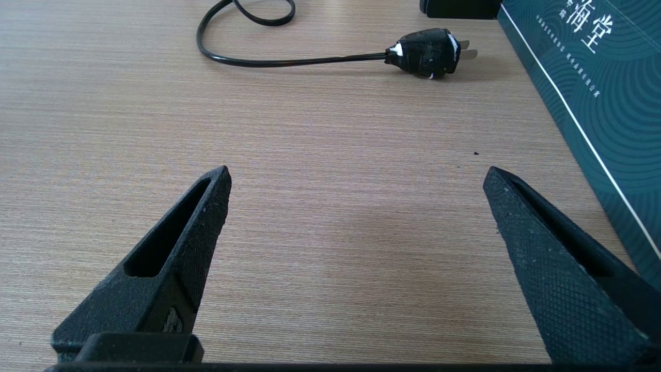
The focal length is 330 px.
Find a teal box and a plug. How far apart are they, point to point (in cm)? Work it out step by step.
Teal box: at (586, 42), depth ~ 18.2 cm
Plug: at (425, 52), depth ~ 21.5 cm
Gap in the image plane ~ 8.0 cm
Depth gap = 21.5 - 18.2 = 3.3 cm
Straight-line distance = sqrt(gap in the image plane**2 + depth gap**2) = sqrt(8.0**2 + 3.3**2) = 8.7 cm
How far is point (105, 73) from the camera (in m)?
0.24
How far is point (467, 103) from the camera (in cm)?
21.3
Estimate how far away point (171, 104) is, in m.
0.21
